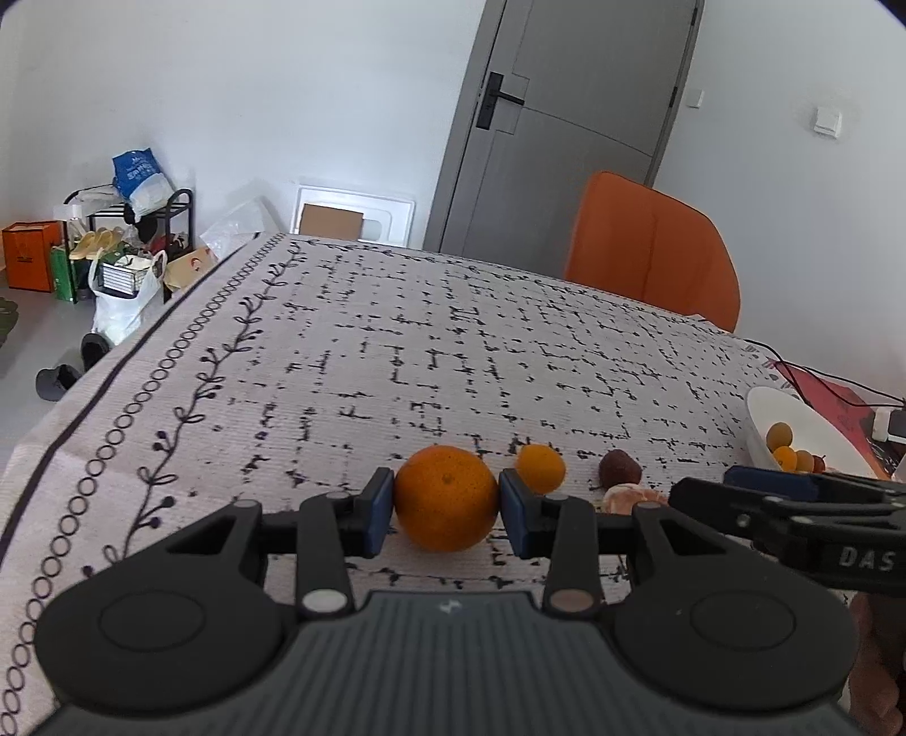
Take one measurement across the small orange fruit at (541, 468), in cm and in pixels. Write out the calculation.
Actual size: about 2.8 cm
Edge pixels: (521, 448), (559, 486)
Size in pixels = sqrt((559 - 521)^2 + (486 - 448)^2) = 54 px
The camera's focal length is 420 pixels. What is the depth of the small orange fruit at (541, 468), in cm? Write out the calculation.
Depth = focal length * actual size / size in pixels = 420 * 2.8 / 54 = 21.8 cm
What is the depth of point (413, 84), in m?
1.298
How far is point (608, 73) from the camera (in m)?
1.278
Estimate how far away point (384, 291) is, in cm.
35.4
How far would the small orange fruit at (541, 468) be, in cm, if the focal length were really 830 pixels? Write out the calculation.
Depth = focal length * actual size / size in pixels = 830 * 2.8 / 54 = 43.0 cm
